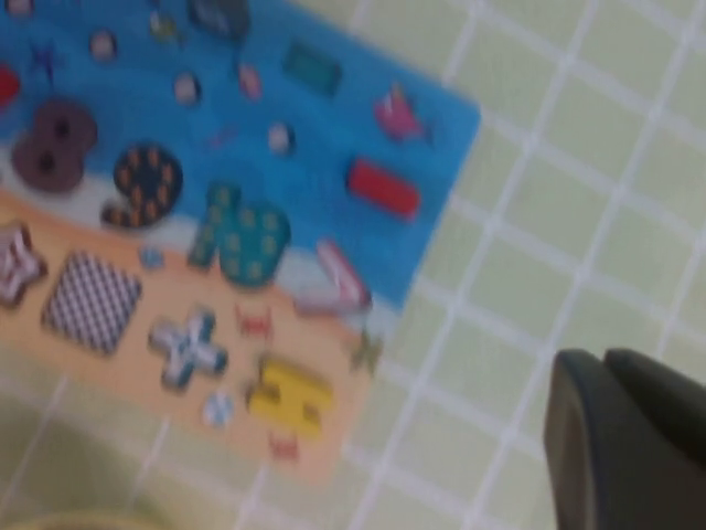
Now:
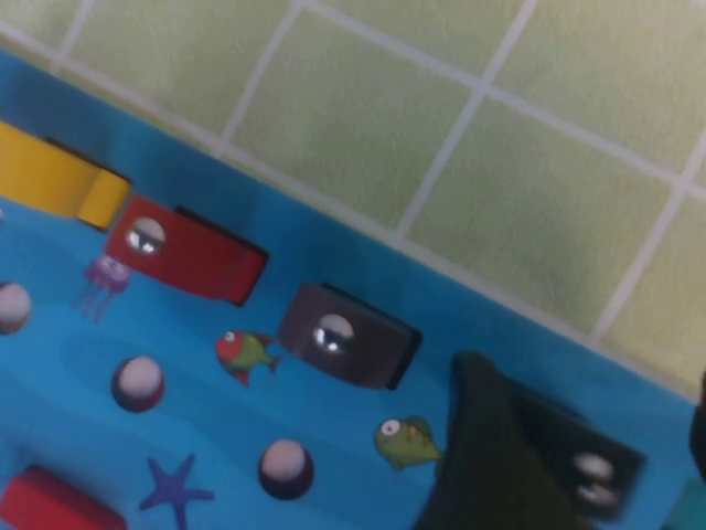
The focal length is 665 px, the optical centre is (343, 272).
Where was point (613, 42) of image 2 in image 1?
out of view
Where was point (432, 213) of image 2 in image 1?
out of view
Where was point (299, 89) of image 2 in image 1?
out of view
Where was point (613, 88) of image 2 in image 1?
out of view
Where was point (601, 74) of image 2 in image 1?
out of view
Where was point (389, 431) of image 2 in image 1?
[160, 25]
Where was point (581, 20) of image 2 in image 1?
out of view
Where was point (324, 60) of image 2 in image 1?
out of view
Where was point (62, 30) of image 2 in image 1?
out of view
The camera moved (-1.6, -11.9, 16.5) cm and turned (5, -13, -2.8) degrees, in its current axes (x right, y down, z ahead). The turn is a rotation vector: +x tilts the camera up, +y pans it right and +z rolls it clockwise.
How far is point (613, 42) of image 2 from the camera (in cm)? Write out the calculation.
Match in image 1: out of view, so can't triangulate
Estimated depth ≈ 15.7 cm
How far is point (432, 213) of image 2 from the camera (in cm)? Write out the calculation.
Match in image 1: out of view, so can't triangulate
Estimated depth ≈ 15.9 cm
